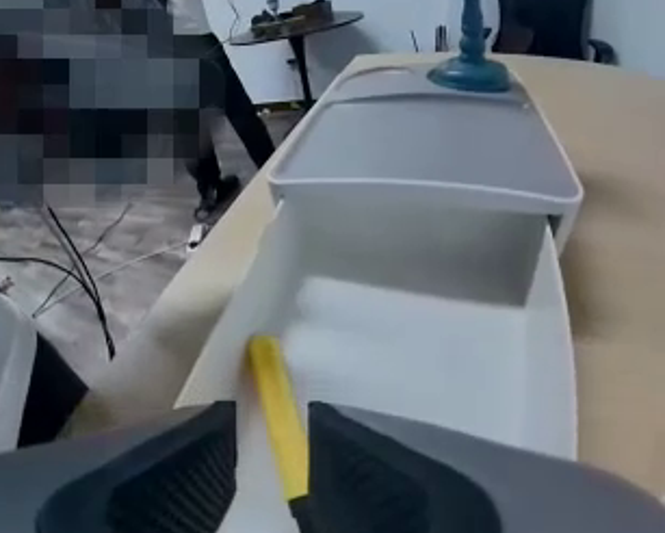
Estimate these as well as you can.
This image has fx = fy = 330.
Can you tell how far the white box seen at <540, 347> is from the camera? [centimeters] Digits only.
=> 16.2
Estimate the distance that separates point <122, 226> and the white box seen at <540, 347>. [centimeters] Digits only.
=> 202.6
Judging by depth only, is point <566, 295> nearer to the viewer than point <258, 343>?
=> no
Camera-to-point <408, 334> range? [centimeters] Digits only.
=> 20.6
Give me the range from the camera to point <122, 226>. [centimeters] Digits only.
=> 165.5
